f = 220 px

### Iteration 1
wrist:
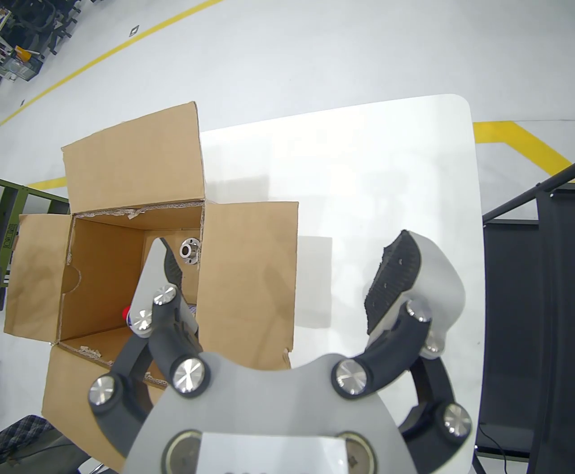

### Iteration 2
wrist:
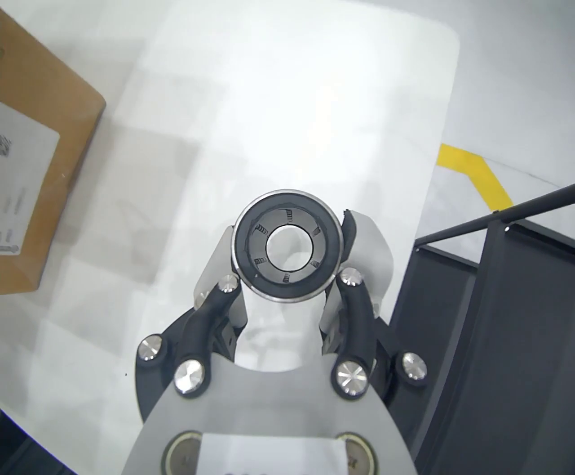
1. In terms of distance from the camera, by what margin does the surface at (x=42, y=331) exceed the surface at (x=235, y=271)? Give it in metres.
The gap is 0.120m.
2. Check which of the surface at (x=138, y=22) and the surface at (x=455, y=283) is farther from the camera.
Looks like the surface at (x=455, y=283).
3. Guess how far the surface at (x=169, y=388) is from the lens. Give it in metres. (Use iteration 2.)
Roughly 0.057m.
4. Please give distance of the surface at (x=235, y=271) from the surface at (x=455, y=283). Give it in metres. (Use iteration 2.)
Roughly 0.862m in a straight line.
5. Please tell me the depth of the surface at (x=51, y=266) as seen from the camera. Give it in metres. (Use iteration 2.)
Roughly 0.225m from the viewpoint.
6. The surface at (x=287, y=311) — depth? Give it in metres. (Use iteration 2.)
Approximately 0.187m.
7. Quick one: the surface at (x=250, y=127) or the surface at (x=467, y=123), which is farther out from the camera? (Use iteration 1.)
That would be the surface at (x=250, y=127).
